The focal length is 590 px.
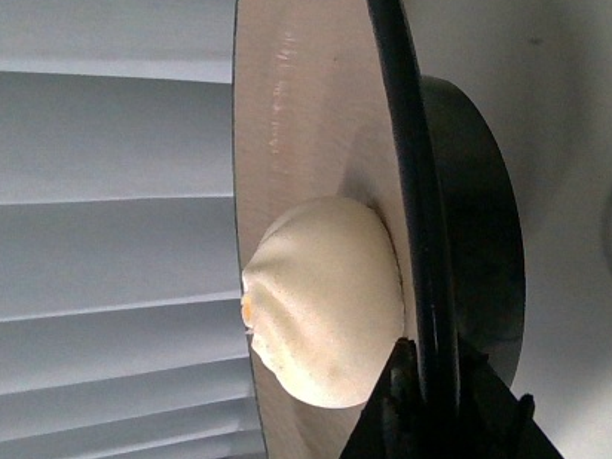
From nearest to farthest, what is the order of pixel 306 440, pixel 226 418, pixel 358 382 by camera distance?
pixel 358 382 → pixel 306 440 → pixel 226 418

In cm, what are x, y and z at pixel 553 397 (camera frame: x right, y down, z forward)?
(7.5, 5.1, 17.3)

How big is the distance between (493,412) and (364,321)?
72mm

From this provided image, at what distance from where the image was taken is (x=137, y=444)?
89.6 centimetres

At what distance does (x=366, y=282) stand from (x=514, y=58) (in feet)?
0.317

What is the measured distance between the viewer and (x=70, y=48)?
31.4 centimetres

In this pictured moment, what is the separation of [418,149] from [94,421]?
0.792 meters

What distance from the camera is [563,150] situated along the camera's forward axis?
0.165 metres

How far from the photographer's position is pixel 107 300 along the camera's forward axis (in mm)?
532

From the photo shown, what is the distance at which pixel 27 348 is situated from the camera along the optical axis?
0.603 m

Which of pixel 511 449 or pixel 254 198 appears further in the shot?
pixel 254 198

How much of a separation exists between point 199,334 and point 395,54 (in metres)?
0.609

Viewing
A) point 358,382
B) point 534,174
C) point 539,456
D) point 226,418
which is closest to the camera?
point 539,456

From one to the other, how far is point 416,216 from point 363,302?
0.246 feet

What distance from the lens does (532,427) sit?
7.4 centimetres

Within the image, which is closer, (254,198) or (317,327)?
(317,327)

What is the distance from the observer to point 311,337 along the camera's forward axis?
0.495 ft

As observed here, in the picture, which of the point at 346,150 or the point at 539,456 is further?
the point at 346,150

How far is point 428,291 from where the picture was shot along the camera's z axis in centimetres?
7.6

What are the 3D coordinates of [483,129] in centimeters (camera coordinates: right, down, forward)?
(4.6, -2.6, 14.9)

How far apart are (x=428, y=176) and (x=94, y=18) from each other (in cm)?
28.5

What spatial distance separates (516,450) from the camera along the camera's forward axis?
0.069 meters

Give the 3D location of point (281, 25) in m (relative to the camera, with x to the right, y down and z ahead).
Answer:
(-0.008, -0.069, 0.200)
